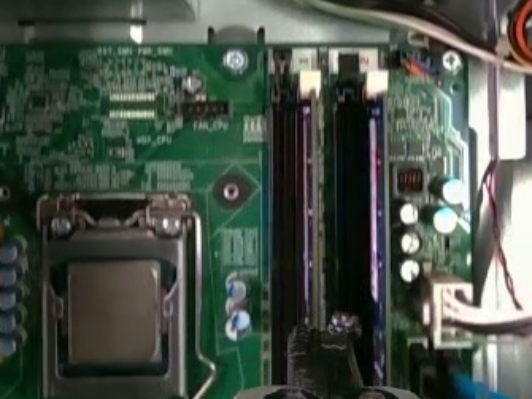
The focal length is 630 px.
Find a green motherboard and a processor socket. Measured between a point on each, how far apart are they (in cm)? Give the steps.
Green motherboard: pixel (142, 142), depth ≈ 21.0 cm
Processor socket: pixel (116, 309), depth ≈ 20.1 cm
Offset across the image ≈ 5.3 cm
Depth offset = 21.0 - 20.1 = 0.9 cm
Distance = √(offset across the image² + depth offset²) = √(5.3² + 0.9²) = 5.4 cm
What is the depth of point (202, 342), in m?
0.207
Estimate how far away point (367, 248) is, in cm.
19.6
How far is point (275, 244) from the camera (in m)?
0.205
